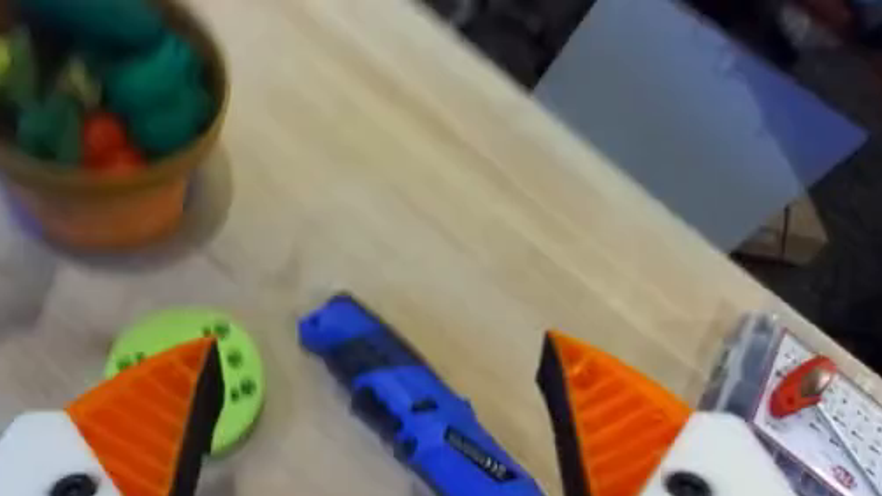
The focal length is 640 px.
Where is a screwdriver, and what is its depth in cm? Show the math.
Pixel: (427, 423)
Opposite edges: (409, 469), (471, 407)
Size in the image = sqrt((471 - 409)**2 + (469 - 407)**2) = 88 px
True size ~ 5.4 cm
Depth = focal length * true size / size in the image = 640 * 5.4 / 88 = 39.3 cm
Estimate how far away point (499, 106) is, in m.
0.564
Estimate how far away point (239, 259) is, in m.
0.430
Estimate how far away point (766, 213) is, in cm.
145.6
